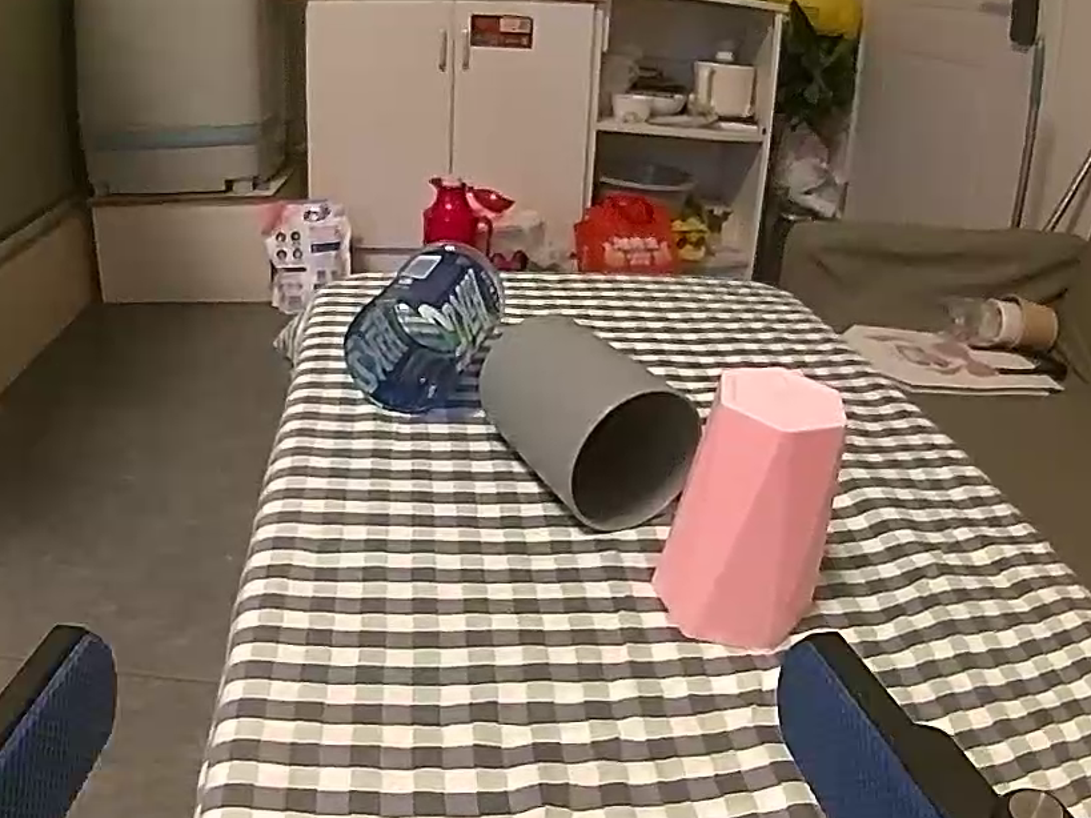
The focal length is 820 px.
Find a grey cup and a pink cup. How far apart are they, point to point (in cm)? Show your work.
Grey cup: at (581, 414), depth ≈ 34.2 cm
Pink cup: at (751, 524), depth ≈ 27.8 cm
Gap across the image ≈ 6.5 cm
Depth gap = 34.2 - 27.8 = 6.4 cm
Total distance = sqrt(gap across the image^2 + depth gap^2) = sqrt(6.5^2 + 6.4^2) = 9.1 cm
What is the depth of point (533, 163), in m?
1.954
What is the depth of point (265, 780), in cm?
24.1
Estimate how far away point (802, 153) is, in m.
2.110
